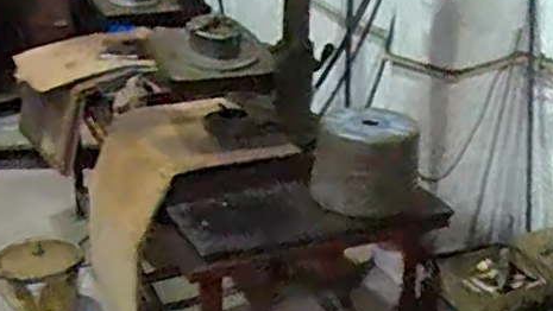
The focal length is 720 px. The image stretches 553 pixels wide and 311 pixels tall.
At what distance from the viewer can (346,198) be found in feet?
5.46

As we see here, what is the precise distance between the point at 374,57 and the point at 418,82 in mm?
447

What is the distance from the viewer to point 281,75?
1942mm

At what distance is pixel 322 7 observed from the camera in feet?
6.36

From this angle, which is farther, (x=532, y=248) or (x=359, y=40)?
(x=359, y=40)

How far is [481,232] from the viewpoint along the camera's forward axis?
2308 millimetres

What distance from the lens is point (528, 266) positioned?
1729mm

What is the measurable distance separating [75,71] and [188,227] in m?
0.81

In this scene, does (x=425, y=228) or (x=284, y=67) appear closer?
(x=425, y=228)

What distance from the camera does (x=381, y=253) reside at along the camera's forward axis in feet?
8.99

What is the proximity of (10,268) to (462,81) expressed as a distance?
1.51 metres

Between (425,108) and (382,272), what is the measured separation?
2.530 ft

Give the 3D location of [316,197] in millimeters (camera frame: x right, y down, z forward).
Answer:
(97, 100, 1719)

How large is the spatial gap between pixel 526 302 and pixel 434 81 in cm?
86.0

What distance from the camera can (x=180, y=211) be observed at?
1707mm

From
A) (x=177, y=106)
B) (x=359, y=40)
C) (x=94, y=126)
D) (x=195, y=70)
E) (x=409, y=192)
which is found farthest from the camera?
(x=359, y=40)

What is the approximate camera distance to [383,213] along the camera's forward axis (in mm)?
1592

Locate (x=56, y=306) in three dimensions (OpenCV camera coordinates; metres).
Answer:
(-0.681, 0.469, 2.275)

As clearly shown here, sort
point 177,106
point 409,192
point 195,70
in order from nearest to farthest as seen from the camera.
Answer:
point 409,192 → point 195,70 → point 177,106

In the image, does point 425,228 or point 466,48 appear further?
point 466,48

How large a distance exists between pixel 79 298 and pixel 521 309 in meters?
1.34

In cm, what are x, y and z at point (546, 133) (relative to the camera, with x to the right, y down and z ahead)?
(81.8, -6.7, 215.9)

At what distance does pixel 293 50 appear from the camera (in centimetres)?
191.7
